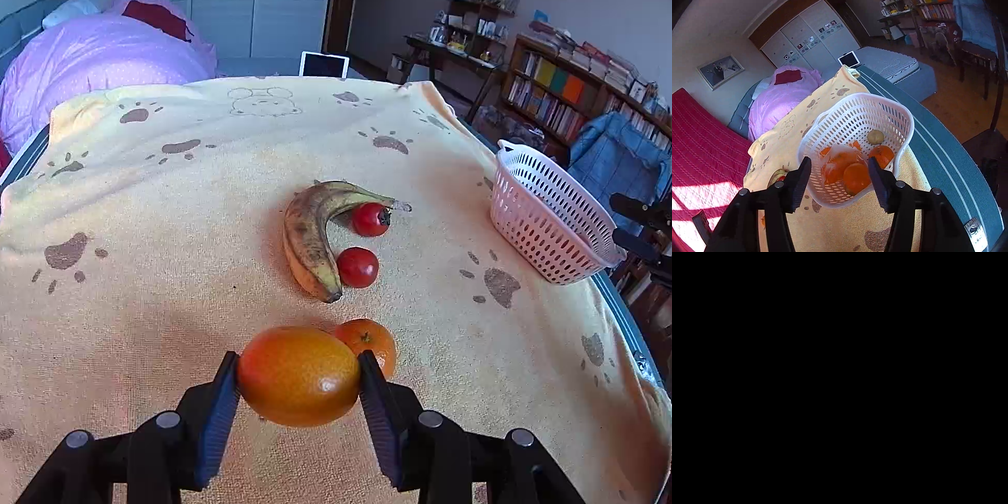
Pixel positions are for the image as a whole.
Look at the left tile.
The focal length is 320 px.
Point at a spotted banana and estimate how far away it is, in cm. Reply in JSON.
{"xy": [308, 241], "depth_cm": 20.8}
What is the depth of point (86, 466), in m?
0.053
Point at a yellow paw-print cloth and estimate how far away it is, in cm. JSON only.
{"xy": [157, 256], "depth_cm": 21.6}
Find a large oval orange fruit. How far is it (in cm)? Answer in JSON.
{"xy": [299, 375], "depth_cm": 10.0}
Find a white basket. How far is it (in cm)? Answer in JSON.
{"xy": [548, 217], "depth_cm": 20.7}
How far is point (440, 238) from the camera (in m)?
0.266
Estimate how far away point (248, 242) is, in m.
0.234
